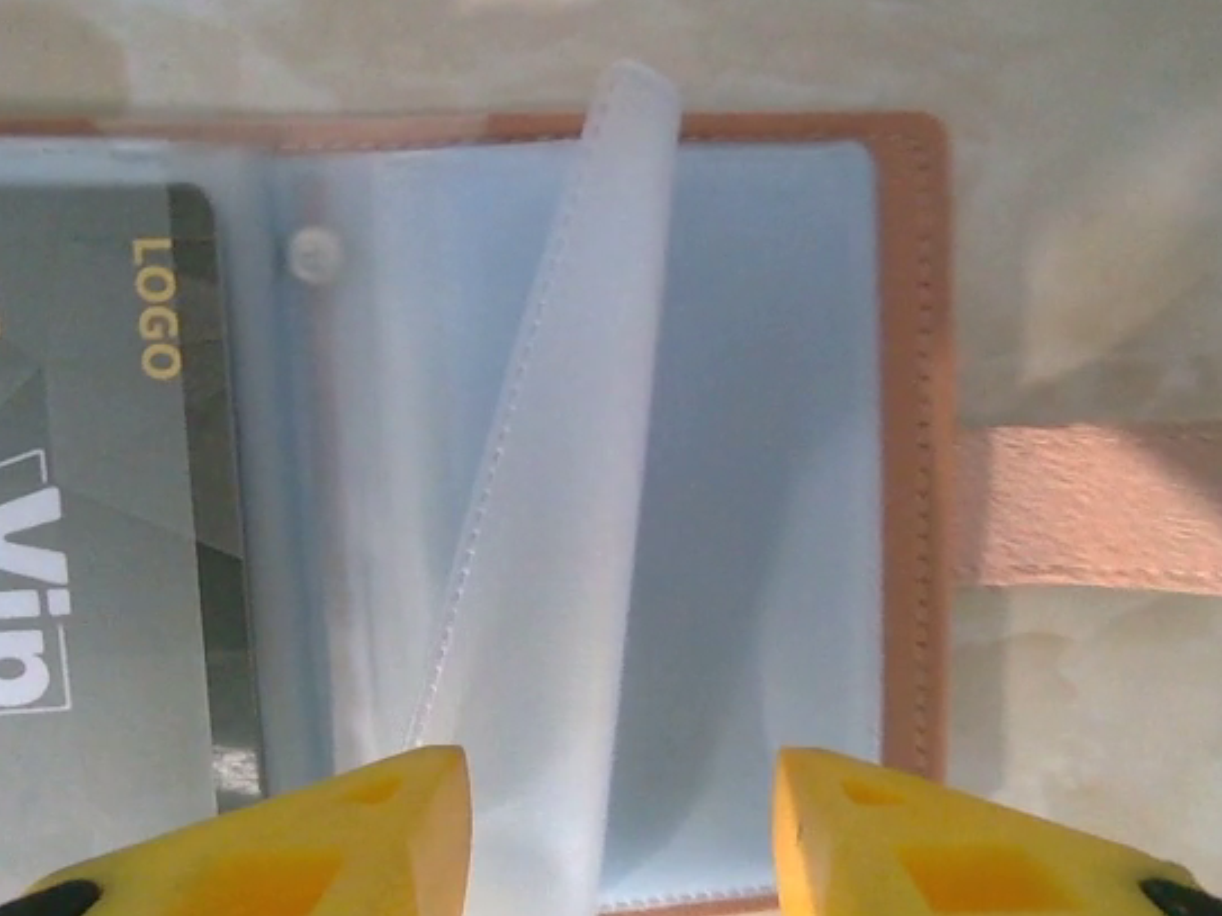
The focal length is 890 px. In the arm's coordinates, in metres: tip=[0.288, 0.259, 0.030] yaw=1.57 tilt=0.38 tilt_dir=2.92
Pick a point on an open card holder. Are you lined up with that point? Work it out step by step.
Open card holder: pixel (743, 494)
Going straight down, the gripper lands at: (615, 746)
Gap right in the picture ~ 0.018 m
Gap up in the picture ~ 0.028 m
Picture right, in the arm's axes = (cos(yaw), sin(yaw)) = (cos(1.57), sin(1.57)) = (0.001, 1.000)
Picture up, in the arm's axes = (-sin(yaw), cos(yaw)) = (-1.000, 0.001)
Move = gap right * picture right + gap up * picture up = 0.018 * (0.001, 1.000) + 0.028 * (-1.000, 0.001) = (-0.028, 0.018) m
Target = tip + move = (0.288, 0.259) + (-0.028, 0.018) = (0.260, 0.277) m
Distance to move = sqrt((-0.028)**2 + 0.018**2) = 0.033 m
Lined up (within 0.02 m)? 0.033 >= 0.02, so no
